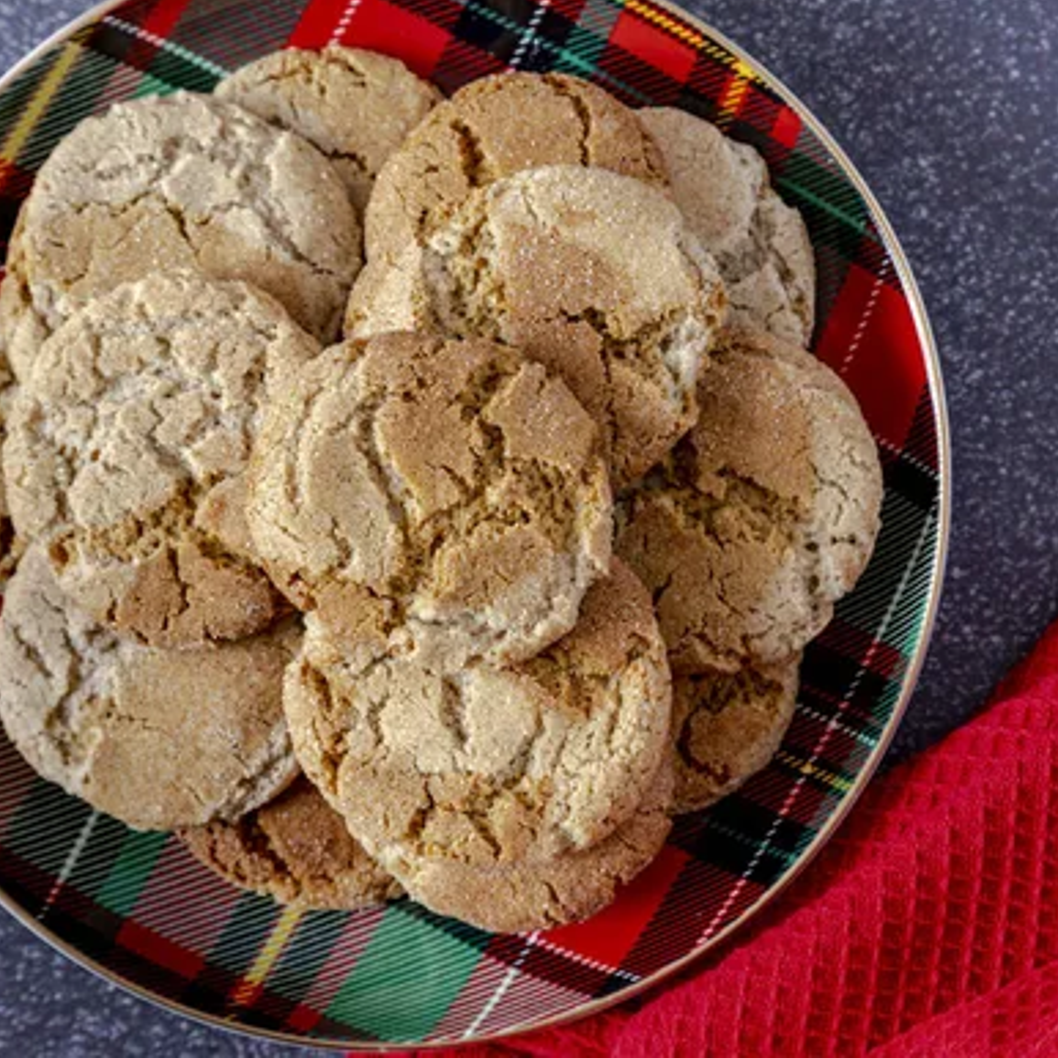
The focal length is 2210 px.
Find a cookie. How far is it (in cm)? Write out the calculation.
Location: (489, 738)
Endpoints: (300, 763), (667, 711)
Span in pixels = √((667 − 300)² + (763 − 711)²) = 371 px
True span ≈ 7.4 cm
Depth = focal length × true span / span in pixels = 2210 × 7.4 / 371 = 44.1 cm
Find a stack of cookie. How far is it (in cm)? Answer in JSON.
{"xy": [401, 478], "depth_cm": 42.4}
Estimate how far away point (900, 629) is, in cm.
47.8
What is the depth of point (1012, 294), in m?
0.515
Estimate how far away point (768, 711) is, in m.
0.470
